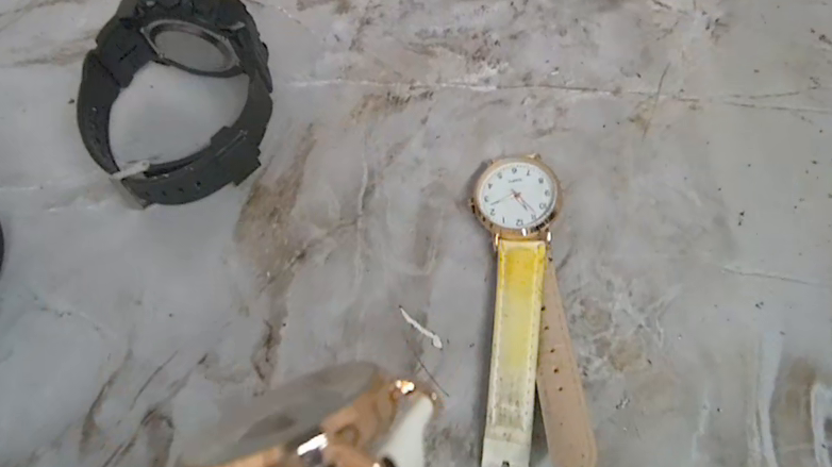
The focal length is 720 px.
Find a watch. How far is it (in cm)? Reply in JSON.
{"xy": [187, 26], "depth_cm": 27.3}
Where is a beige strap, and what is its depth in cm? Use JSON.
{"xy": [564, 403], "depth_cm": 22.2}
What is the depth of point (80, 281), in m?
0.260
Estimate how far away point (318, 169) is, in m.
0.280
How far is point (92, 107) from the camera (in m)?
0.277
